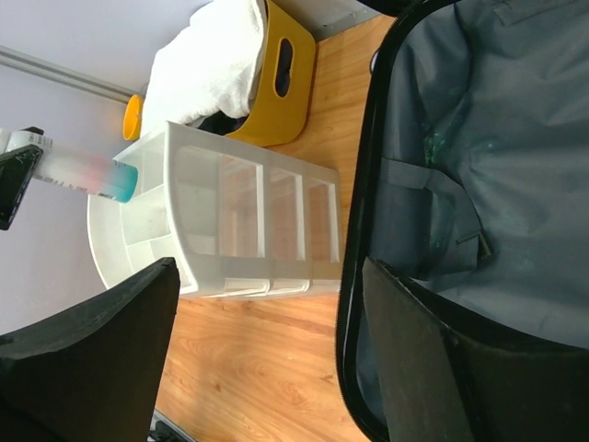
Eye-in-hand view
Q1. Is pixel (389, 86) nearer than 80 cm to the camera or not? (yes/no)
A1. yes

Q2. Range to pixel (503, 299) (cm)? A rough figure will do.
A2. 38 cm

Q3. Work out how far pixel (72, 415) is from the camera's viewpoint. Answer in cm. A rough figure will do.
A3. 7 cm

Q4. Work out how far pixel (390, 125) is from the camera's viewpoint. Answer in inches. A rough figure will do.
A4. 16 in

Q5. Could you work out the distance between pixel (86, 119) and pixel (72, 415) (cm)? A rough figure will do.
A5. 101 cm

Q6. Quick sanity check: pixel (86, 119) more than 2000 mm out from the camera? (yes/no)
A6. no

